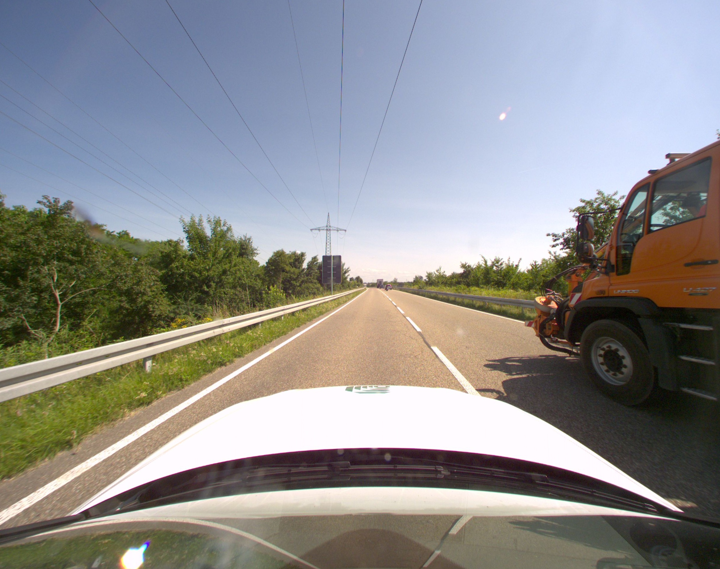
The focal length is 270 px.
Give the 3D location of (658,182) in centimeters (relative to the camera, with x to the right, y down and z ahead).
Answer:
(336, -114, 302)

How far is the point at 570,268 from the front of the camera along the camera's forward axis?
17.4 feet

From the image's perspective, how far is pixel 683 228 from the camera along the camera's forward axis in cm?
272

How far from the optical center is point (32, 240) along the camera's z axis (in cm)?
930

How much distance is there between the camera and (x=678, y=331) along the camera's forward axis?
2.73 m

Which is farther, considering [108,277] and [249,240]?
[249,240]

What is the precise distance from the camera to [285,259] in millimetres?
30025

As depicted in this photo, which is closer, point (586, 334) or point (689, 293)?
point (689, 293)

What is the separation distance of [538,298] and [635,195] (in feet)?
7.31

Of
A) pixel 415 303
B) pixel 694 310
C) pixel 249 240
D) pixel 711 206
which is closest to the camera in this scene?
pixel 711 206

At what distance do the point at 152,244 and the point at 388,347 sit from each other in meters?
54.0

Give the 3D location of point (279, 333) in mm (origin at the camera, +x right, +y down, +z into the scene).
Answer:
(-2392, 1443, 8163)

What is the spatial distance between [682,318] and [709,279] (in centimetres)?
61

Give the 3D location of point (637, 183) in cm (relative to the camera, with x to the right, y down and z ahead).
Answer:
(335, -120, 325)

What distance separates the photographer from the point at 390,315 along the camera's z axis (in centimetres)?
1350

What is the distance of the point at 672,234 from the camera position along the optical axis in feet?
9.21

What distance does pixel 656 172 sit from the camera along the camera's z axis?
10.1 feet

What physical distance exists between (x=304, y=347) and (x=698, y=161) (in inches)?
267

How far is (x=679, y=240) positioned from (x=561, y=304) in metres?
2.00

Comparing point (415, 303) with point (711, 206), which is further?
point (415, 303)

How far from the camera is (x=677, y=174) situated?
3089mm

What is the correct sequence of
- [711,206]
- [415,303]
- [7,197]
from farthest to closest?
[415,303], [7,197], [711,206]

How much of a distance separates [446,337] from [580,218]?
4.50 metres
